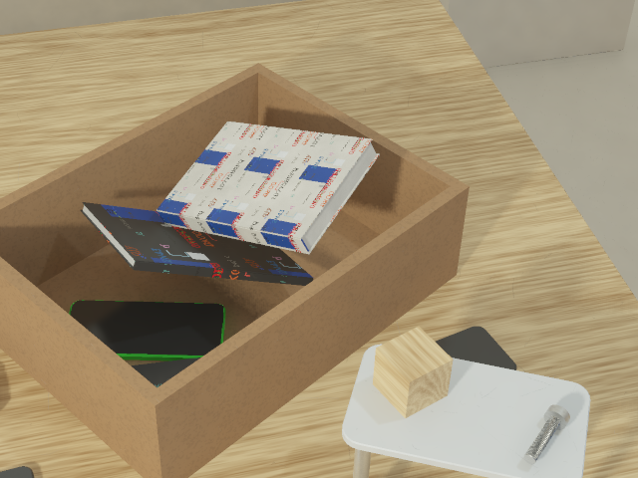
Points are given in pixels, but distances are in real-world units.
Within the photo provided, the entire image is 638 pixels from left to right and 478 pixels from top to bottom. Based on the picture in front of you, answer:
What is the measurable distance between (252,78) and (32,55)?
38.0 cm

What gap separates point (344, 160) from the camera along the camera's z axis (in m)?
1.107

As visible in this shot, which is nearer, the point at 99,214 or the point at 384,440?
the point at 384,440

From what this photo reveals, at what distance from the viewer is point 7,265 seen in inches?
41.91

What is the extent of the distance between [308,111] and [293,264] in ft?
0.588

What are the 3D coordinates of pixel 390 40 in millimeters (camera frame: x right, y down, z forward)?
(95, -265, 1584)

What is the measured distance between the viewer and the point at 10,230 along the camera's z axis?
114.5 centimetres

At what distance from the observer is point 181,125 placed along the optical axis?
1.255 metres

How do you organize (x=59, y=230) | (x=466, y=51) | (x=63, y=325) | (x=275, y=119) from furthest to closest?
1. (x=466, y=51)
2. (x=275, y=119)
3. (x=59, y=230)
4. (x=63, y=325)

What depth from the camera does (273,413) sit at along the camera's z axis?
1100 mm

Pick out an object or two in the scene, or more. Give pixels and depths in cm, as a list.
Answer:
- phone (154, 328): 116.2 cm
- block (412, 371): 92.3 cm

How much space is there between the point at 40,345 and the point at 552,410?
45.6cm

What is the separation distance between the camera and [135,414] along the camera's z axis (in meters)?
0.987

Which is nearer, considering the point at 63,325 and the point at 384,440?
the point at 384,440

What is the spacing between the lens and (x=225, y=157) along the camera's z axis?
1.187 m

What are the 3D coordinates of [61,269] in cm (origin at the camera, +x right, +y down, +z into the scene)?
(-26.6, 3.1, 122.7)

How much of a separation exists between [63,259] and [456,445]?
1.621 ft

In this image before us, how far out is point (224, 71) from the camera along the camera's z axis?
151.8cm
